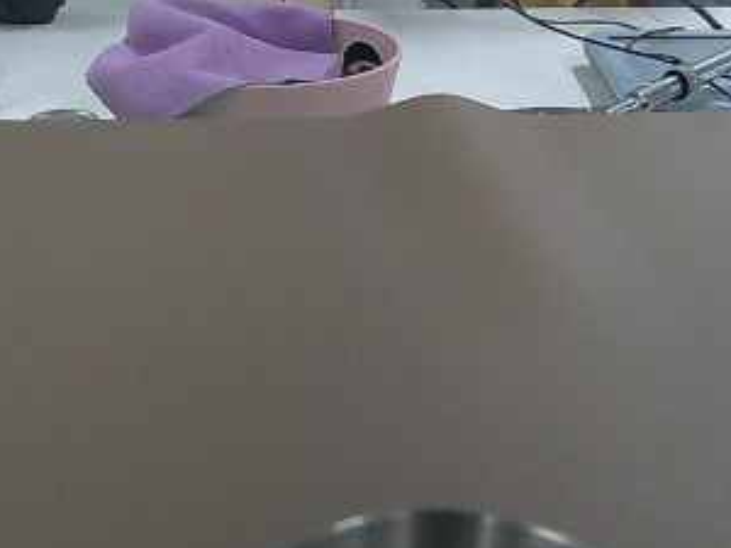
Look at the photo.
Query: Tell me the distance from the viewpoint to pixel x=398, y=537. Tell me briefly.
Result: The distance from the camera to pixel x=398, y=537 is 26.4 cm.
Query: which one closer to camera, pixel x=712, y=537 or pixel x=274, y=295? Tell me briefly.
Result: Between pixel x=712, y=537 and pixel x=274, y=295, the lens is nearest to pixel x=712, y=537.
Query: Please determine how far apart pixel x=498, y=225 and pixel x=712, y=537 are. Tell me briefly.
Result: The direct distance between pixel x=498, y=225 and pixel x=712, y=537 works out to 20.3 cm.
